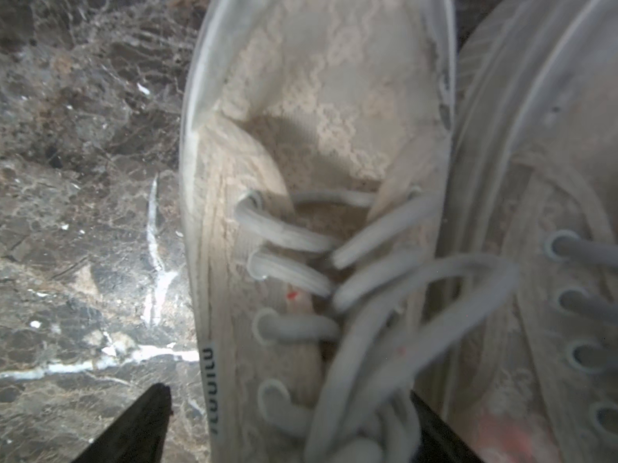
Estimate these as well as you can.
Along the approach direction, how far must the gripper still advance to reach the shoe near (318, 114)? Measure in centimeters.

approx. 3.1 centimeters

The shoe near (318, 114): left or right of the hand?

right

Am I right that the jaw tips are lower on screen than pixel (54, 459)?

no

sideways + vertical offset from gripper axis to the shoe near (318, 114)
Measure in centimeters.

1.3 centimeters to the right, then 8.4 centimeters up

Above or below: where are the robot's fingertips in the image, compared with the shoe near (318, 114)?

below

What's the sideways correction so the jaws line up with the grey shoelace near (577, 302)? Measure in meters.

0.088 meters to the right

